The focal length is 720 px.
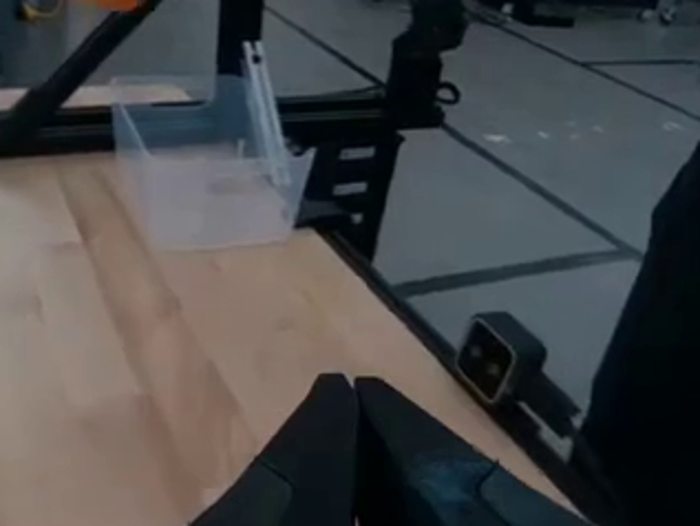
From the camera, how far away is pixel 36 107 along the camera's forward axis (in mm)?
661

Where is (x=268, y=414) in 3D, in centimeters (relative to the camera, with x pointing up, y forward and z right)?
(-9.3, 43.4, -5.0)

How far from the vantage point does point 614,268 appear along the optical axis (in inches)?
99.60

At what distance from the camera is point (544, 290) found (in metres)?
2.323

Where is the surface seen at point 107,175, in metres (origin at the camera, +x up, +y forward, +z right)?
(0.081, 0.660, -0.228)

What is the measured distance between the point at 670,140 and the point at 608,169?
0.691 meters

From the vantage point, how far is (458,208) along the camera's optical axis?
273.5cm

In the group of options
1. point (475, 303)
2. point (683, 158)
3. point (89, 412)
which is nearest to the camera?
point (89, 412)

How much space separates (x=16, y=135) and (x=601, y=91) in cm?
419.1

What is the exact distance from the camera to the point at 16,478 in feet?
1.183

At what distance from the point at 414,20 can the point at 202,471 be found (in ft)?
2.023

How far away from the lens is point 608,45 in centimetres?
530.4

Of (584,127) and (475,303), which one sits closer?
(475,303)

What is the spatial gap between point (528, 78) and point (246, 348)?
4179mm

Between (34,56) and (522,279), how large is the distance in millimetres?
2377

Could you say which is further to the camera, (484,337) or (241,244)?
(241,244)

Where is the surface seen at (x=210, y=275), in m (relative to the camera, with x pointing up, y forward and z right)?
(-0.010, 0.549, -0.108)

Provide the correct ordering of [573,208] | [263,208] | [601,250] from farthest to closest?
[573,208], [601,250], [263,208]

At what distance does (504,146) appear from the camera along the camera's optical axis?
10.969 ft

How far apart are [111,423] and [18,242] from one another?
21.4 centimetres

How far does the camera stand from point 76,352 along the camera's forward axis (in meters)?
0.450

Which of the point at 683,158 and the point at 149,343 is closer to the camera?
the point at 149,343

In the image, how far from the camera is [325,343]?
19.81 inches
